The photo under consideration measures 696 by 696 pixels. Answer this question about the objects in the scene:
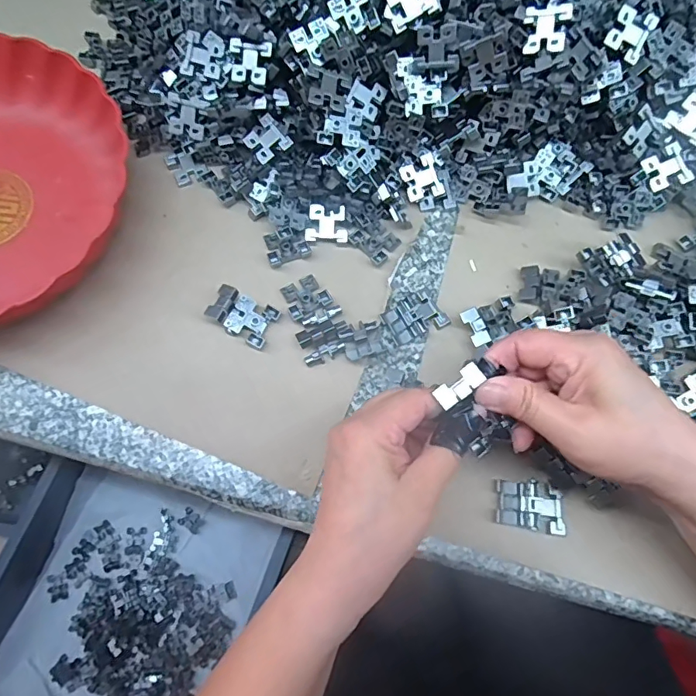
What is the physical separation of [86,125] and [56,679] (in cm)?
92.1

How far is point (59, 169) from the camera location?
39.3 centimetres

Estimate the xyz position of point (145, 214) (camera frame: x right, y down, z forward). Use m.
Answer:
(-0.161, -0.106, 0.386)

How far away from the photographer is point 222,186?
1.284 ft

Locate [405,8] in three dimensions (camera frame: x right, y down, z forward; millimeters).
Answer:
(40, -236, 338)

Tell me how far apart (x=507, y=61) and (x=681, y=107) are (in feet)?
0.49

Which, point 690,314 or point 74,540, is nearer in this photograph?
point 690,314

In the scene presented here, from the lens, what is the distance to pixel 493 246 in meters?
0.38

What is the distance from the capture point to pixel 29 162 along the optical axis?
0.40 meters

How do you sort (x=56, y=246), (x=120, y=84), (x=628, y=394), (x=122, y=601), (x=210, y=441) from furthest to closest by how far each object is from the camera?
(x=122, y=601) → (x=120, y=84) → (x=56, y=246) → (x=210, y=441) → (x=628, y=394)

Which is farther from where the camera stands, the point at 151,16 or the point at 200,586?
the point at 200,586

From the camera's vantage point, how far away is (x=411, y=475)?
23.8 cm

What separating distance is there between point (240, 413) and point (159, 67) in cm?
28.9

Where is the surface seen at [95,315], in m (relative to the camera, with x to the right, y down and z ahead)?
(-0.187, -0.024, 0.361)

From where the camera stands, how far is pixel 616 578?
1.015 feet

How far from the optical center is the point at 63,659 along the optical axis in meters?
0.85

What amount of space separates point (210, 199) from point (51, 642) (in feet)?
2.91

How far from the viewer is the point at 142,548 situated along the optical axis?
2.942 ft

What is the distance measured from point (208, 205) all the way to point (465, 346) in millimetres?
230

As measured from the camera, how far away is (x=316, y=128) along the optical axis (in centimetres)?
35.7

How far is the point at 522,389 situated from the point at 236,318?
0.653 ft

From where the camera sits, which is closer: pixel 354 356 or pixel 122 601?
pixel 354 356

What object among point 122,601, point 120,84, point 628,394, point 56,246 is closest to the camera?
point 628,394
